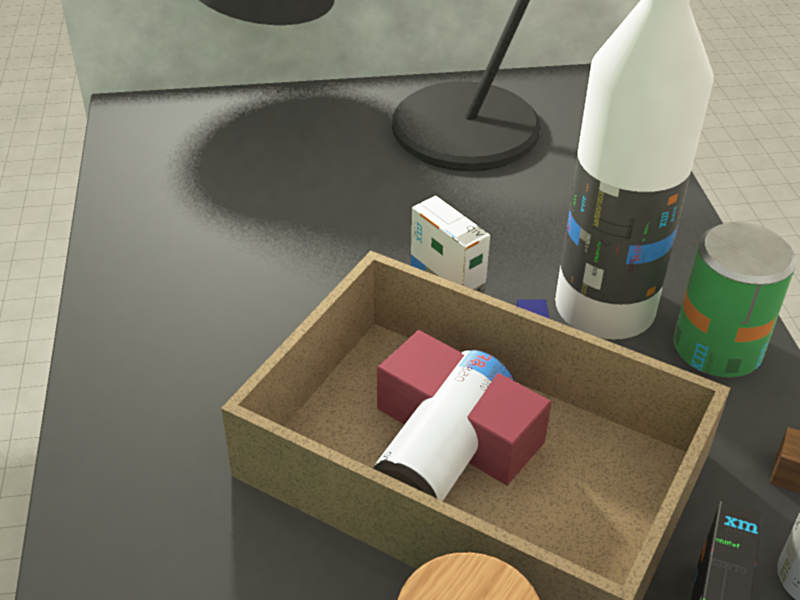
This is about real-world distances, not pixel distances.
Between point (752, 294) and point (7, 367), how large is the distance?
1.281 metres

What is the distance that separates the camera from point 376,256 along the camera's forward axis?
83.9 cm

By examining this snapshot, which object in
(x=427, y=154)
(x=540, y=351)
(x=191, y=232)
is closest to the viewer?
(x=540, y=351)

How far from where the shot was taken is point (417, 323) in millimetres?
856

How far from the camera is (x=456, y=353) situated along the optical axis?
0.791 meters

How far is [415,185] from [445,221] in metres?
0.189

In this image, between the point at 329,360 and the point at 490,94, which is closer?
the point at 329,360

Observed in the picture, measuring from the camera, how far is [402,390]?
2.543 feet

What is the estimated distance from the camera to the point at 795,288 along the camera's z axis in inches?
72.84

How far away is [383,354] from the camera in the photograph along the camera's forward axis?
858 mm

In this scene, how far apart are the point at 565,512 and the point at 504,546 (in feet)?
0.381

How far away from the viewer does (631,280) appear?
0.835m

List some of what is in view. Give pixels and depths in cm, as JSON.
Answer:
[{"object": "block", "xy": [493, 418], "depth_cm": 74.3}, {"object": "box", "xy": [449, 245], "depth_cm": 85.4}]

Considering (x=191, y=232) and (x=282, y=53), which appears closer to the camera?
(x=191, y=232)

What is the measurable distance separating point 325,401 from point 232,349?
101 mm

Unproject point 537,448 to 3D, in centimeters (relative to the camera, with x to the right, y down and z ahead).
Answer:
(10.4, 11.2, 77.9)

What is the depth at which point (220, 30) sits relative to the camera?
1.133 m

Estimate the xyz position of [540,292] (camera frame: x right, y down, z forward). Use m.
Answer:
(0.126, -0.007, 0.922)
